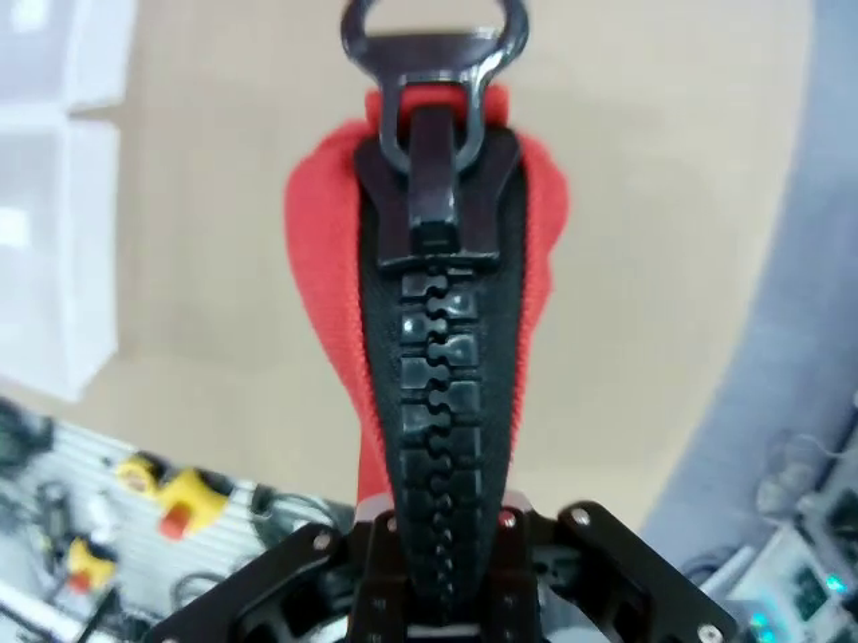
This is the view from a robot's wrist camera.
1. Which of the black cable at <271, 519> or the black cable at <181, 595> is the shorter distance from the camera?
Pretty sure it's the black cable at <271, 519>.
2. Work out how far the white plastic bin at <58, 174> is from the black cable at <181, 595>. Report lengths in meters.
Somewhere around 0.724 metres.
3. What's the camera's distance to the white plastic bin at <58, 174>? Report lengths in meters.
That's 0.306 metres.
